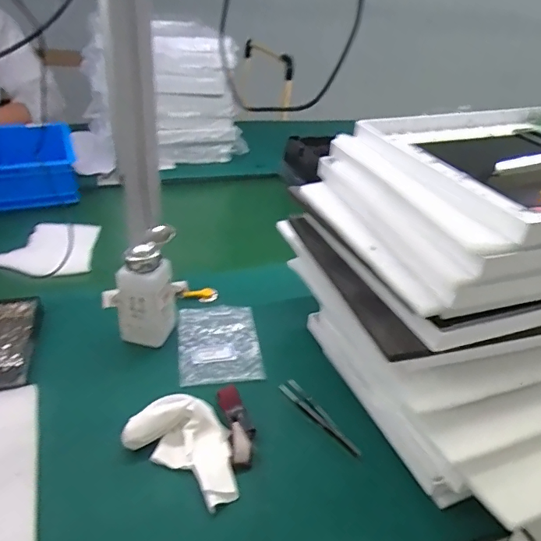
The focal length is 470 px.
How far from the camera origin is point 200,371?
0.55m

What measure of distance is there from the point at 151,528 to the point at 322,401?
0.693ft

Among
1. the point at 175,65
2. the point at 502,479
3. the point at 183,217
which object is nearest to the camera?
the point at 502,479

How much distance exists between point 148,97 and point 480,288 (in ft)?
1.26

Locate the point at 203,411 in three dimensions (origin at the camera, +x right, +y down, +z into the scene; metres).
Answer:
(-0.067, 0.141, 0.470)

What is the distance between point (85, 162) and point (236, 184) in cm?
34.4

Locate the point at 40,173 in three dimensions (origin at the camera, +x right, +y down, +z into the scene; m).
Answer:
(-0.412, -0.174, 0.844)

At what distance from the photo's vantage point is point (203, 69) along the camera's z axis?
0.93m

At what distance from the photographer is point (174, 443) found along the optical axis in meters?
0.47

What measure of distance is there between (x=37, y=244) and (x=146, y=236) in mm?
292

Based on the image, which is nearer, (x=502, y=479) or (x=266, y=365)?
(x=502, y=479)

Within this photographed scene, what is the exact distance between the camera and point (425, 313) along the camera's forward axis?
0.36m

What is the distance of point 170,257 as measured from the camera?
3.891 feet

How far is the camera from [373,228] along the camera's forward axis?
0.44 metres

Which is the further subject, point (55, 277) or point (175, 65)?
point (175, 65)

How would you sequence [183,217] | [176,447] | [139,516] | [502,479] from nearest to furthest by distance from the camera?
[502,479] → [139,516] → [176,447] → [183,217]

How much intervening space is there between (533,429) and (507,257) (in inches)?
6.57

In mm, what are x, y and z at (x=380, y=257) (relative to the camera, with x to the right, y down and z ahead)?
(96, -11, 415)

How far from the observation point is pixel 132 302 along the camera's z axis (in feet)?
1.77

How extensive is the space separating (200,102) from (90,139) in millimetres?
259

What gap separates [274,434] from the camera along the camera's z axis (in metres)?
0.47

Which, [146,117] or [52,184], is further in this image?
[52,184]

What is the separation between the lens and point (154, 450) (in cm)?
45.1
